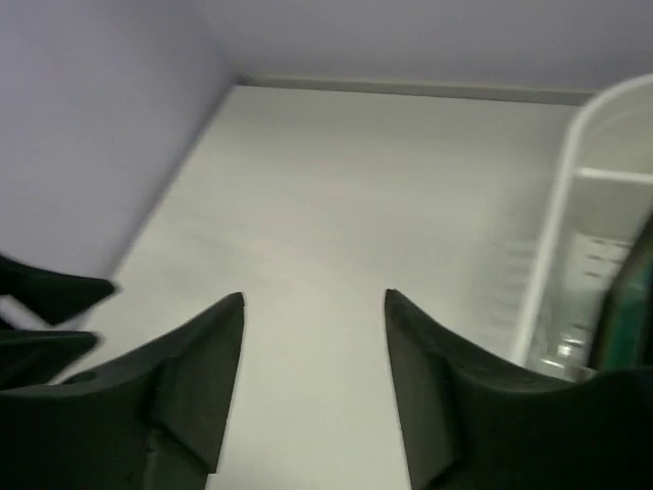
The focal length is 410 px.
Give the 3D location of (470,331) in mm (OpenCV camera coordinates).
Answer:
(172, 101, 487)

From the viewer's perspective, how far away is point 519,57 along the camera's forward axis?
59.3 cm

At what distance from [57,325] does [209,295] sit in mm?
293

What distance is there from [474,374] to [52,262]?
0.800 m

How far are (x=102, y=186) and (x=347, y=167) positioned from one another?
0.449 meters

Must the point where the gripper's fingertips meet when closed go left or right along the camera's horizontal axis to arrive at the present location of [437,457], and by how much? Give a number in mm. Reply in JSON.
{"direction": "right", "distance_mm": 27}

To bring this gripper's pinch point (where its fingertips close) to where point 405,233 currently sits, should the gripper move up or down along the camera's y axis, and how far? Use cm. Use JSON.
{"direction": "up", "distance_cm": 4.0}

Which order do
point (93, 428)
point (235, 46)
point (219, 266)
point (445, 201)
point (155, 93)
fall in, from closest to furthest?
point (93, 428), point (445, 201), point (219, 266), point (155, 93), point (235, 46)

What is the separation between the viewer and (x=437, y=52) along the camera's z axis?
2.134 feet

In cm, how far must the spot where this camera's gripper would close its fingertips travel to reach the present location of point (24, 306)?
34.2

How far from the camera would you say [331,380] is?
1.709 ft

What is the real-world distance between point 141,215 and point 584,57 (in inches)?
31.53

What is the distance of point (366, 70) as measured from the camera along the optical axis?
2.484 ft

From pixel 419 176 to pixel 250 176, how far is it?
319 millimetres

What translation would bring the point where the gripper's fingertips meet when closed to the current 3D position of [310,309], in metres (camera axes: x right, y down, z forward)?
(-0.020, 0.070, 0.430)

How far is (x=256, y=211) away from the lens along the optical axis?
708 mm

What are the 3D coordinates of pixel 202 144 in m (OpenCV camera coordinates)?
(-0.269, -0.221, 0.859)

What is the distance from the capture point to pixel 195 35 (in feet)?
2.679

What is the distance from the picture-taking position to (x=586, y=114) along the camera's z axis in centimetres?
38.1

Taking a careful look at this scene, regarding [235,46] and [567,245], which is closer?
[567,245]

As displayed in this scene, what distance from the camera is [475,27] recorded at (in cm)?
58.0

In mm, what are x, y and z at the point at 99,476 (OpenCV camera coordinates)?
(-35, 35, 61)

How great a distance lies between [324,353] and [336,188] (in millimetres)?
271

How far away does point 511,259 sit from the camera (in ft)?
1.665

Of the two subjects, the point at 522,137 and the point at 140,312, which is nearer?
the point at 522,137

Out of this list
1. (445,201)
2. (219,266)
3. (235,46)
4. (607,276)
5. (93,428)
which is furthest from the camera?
(235,46)
